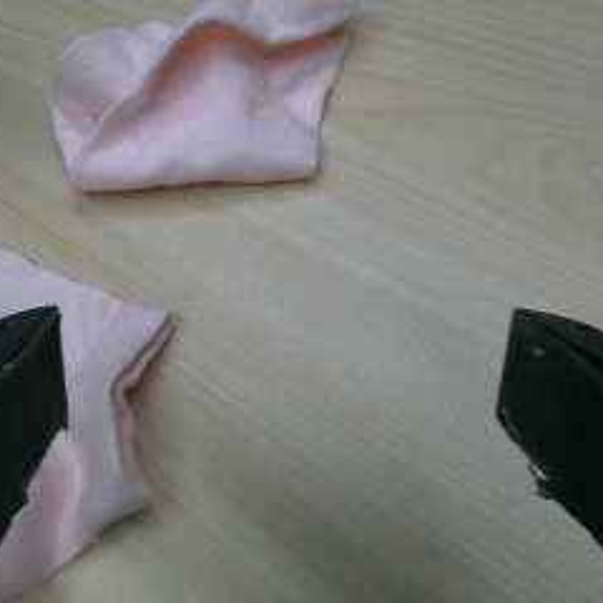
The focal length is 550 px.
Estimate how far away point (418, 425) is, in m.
0.137
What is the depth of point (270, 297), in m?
0.162
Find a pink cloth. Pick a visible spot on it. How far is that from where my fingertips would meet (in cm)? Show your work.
Where the fingertips would meet: at (275, 343), depth ≈ 11.2 cm
Pink cloth: at (187, 104), depth ≈ 18.3 cm
Ahead = object depth − fingertip depth = 18.3 − 11.2 = 7.1 cm
Right of the fingertips ≈ -2.4 cm
Down from the fingertips ≈ -7.5 cm
Straight-line distance = √(ahead² + right² + down²) = √(7.1² + (-2.4)² + (-7.5)²) = 10.6 cm
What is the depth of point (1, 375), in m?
0.074
